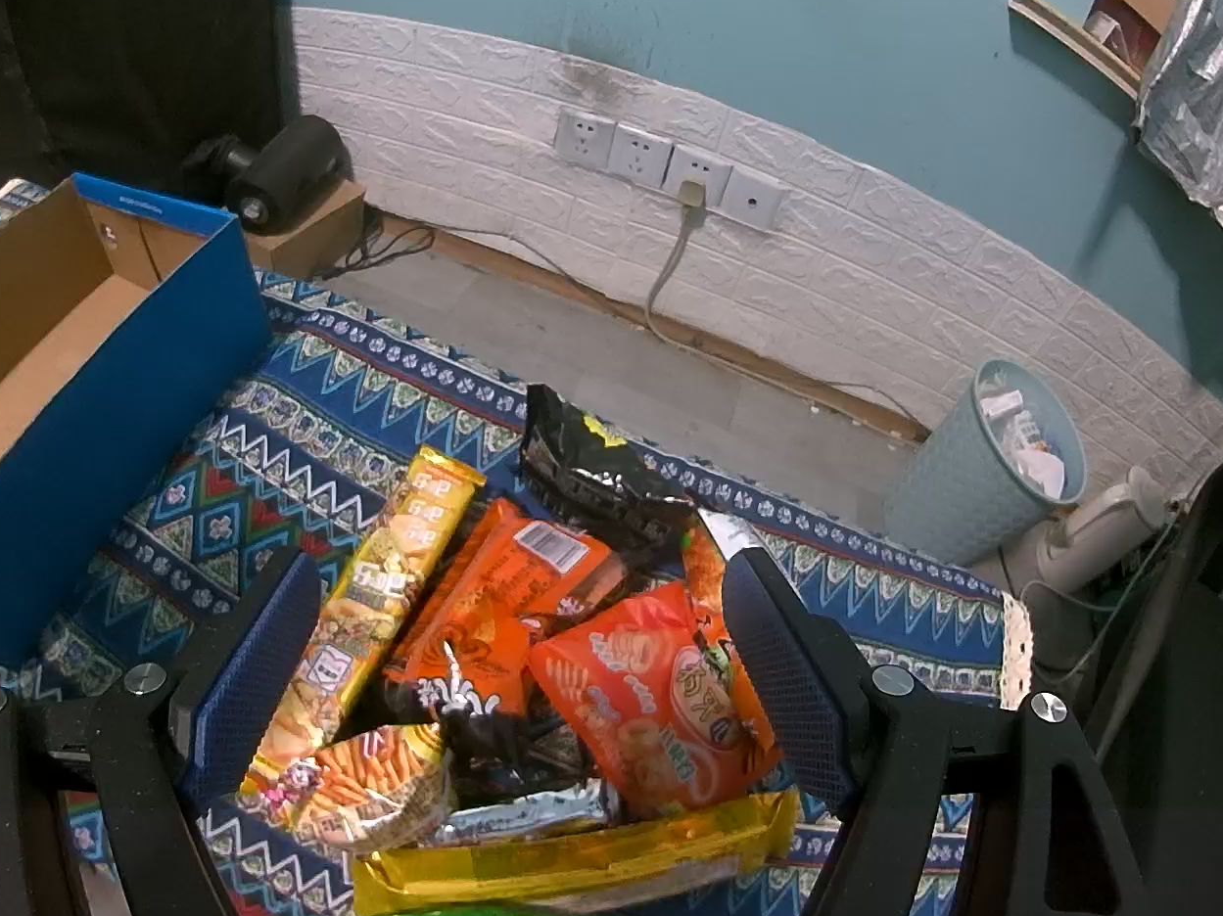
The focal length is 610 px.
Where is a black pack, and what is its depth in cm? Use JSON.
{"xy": [588, 460], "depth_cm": 31.3}
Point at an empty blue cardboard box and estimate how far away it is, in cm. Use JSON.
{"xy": [88, 414], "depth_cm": 26.8}
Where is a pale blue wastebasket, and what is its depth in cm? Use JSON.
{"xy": [1002, 452], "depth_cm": 56.8}
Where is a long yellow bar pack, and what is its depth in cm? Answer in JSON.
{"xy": [374, 599], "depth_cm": 29.9}
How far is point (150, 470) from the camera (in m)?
0.33
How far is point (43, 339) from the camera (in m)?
0.41
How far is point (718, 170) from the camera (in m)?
0.76
